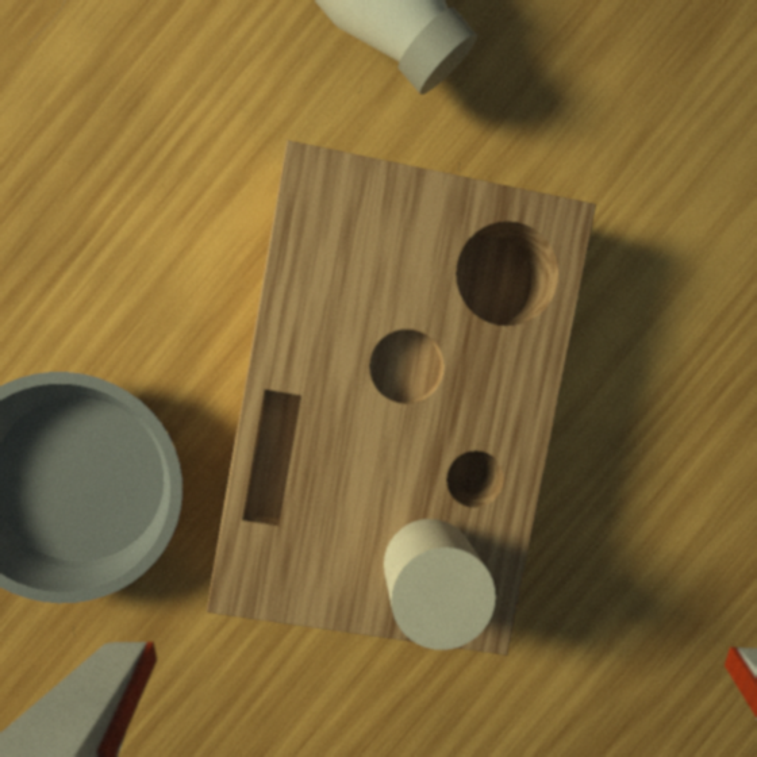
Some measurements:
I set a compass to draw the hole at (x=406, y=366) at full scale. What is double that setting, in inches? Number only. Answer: 1
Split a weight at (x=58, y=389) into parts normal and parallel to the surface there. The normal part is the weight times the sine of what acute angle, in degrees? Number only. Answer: 25
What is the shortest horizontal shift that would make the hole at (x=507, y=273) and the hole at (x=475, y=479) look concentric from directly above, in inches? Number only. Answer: 3
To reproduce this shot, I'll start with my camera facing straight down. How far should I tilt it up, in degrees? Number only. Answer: 5
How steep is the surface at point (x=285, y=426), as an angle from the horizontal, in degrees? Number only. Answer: 0
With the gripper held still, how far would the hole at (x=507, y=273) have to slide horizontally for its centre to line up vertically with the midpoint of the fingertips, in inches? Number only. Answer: 4
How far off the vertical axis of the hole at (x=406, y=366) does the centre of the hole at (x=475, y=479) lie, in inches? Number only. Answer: 2
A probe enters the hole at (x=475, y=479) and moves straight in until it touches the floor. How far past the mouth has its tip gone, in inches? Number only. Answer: 1
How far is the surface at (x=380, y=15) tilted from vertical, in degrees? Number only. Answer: 40
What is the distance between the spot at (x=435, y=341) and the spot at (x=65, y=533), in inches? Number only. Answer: 7
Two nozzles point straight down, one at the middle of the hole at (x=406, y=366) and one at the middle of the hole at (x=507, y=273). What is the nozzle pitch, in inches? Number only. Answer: 2
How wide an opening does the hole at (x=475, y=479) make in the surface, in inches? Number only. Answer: 1
